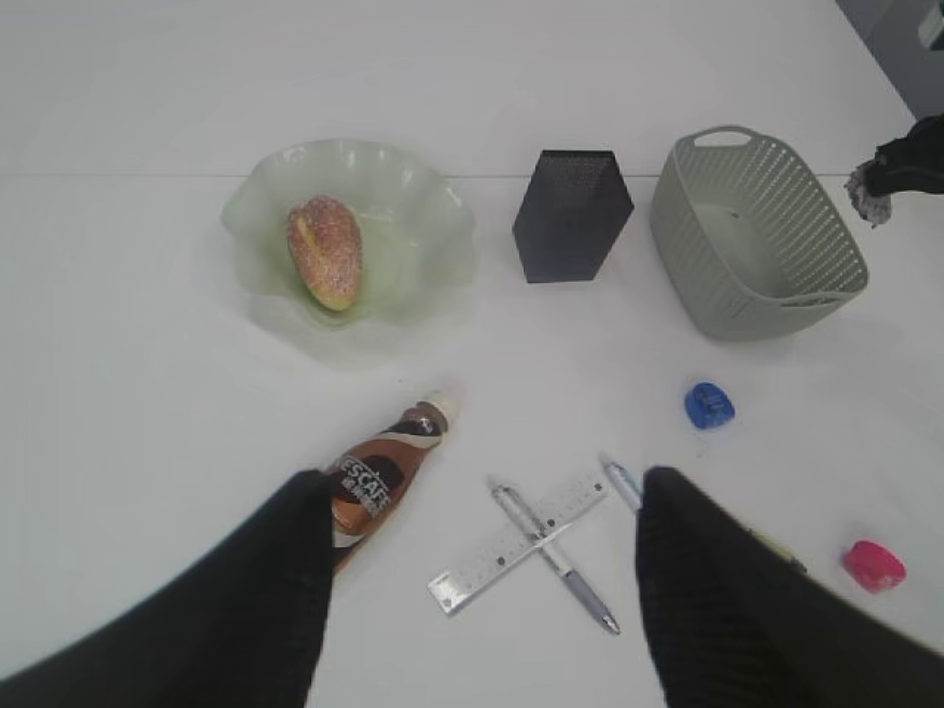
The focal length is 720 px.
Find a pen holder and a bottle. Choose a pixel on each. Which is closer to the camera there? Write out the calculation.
Pen holder: pixel (575, 210), depth ≈ 62.7 cm
Bottle: pixel (372, 475), depth ≈ 51.4 cm
Compare the depths: 51.4 < 62.7
Closer: bottle
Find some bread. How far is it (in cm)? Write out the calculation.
Position in the image: (326, 250)
Edges: (308, 200), (350, 306)
Size in pixels = √((350 − 308)² + (306 − 200)²) = 114 px
Real size ≈ 10.1 cm
Depth = focal length × real size ÷ size in pixels = 720 × 10.1 ÷ 114 = 63.8 cm
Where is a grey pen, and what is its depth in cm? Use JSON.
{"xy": [506, 494], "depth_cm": 58.1}
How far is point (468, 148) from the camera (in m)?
0.792
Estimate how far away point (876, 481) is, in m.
0.667
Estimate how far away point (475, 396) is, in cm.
63.0
